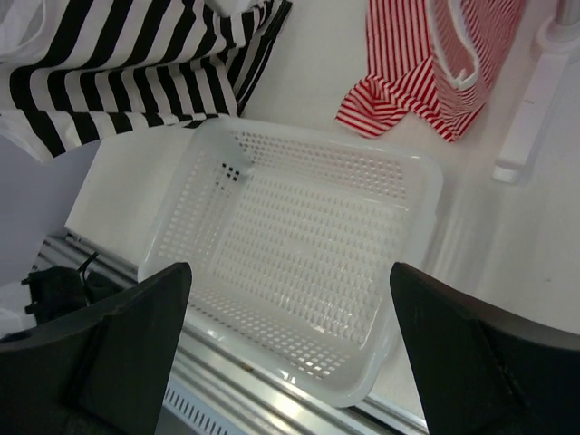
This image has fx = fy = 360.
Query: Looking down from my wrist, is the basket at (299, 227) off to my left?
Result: No
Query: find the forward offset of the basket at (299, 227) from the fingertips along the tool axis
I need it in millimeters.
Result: 241
